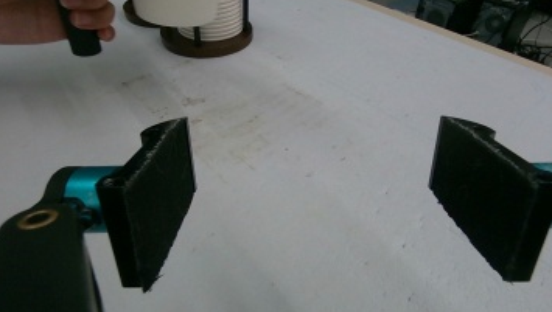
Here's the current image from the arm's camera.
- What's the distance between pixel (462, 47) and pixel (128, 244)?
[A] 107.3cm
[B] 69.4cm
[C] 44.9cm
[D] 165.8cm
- C
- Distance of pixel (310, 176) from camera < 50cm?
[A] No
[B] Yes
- B
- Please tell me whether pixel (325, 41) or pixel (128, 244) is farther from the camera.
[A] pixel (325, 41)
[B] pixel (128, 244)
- A
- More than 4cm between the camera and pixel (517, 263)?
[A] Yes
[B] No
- A
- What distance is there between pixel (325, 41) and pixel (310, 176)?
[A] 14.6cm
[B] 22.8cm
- B
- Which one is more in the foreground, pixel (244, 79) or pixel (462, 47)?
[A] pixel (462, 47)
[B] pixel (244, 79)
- B
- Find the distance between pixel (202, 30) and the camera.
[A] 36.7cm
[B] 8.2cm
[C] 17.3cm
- A
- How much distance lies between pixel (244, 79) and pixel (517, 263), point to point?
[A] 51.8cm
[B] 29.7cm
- B
